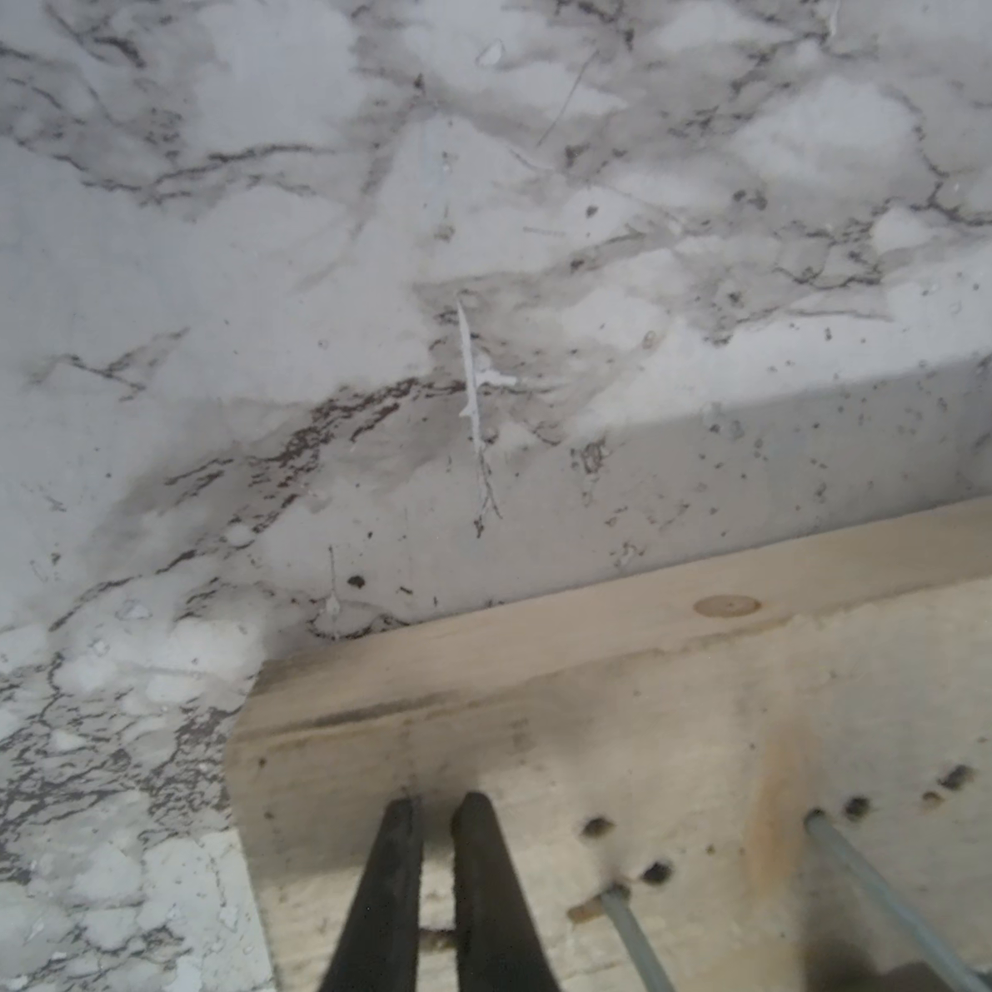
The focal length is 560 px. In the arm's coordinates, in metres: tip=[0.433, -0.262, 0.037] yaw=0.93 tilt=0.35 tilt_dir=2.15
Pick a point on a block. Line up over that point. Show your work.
Block: at (745, 686)
Going straight down, the gripper lands at: (412, 730)
Error right in the image ≈ 0.050 m
Error up in the image ≈ 0.023 m
Image right, in the arm's axes = (cos(yaw), sin(yaw)) = (cos(0.93), sin(0.93)) = (0.598, 0.802)
Image up, in the arm's axes = (-sin(yaw), cos(yaw)) = (-0.802, 0.598)
Move = error right × image right + error up × image up = 0.050 × (0.598, 0.802) + 0.023 × (-0.802, 0.598) = (0.011, 0.054) m
New position = tip + move = (0.433, -0.262) + (0.011, 0.054) = (0.444, -0.208) m
Distance to move = √(0.011² + 0.054²) = 0.055 m
Lined up already (within 0.02 m)? 0.055 ≥ 0.02, so no
